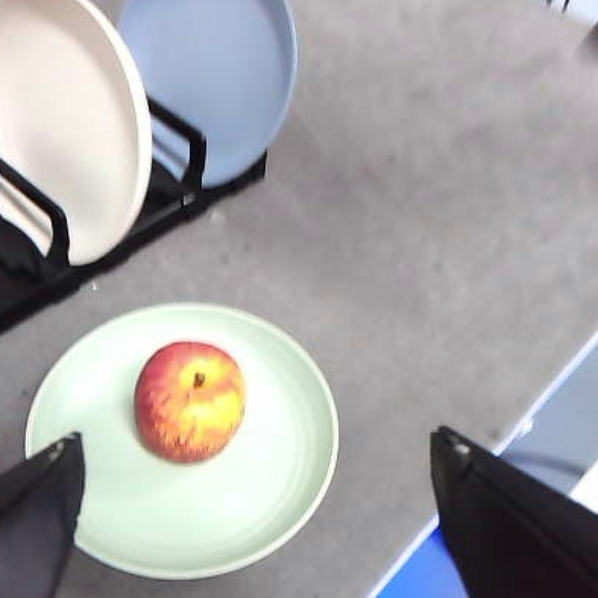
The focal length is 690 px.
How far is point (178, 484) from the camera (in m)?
0.44
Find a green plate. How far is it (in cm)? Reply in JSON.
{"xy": [158, 518], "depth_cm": 43.0}
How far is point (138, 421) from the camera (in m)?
0.43
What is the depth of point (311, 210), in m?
0.62
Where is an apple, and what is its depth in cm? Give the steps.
Pixel: (188, 396)
Endpoints: (189, 342), (189, 462)
Span in pixels = 462 - 342 = 120 px
Real span ≈ 7.5 cm
Depth = focal length * real span / span in pixels = 690 * 7.5 / 120 = 43.1 cm
